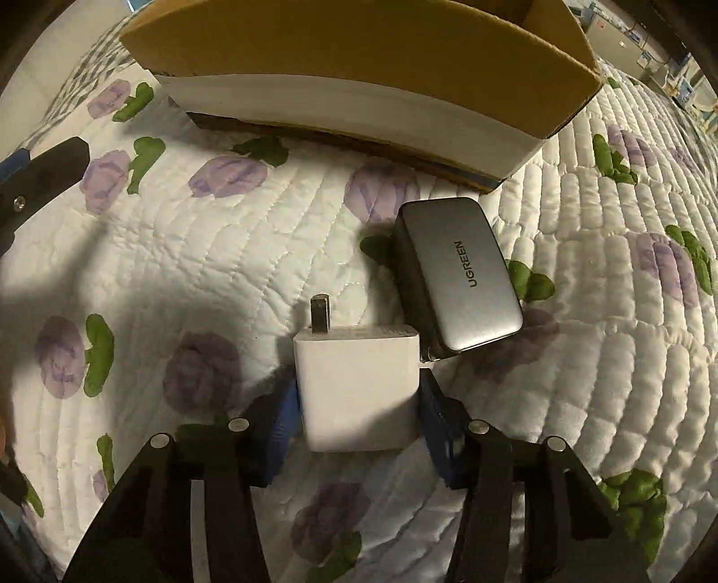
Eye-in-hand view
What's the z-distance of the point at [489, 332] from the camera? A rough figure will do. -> I'd say 9 cm.
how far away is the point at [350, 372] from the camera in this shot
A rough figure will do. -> Roughly 10 cm.
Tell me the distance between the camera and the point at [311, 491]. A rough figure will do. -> I'd estimate 11 cm.
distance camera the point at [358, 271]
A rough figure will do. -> 13 cm.
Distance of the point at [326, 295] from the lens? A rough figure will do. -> It's 11 cm away.
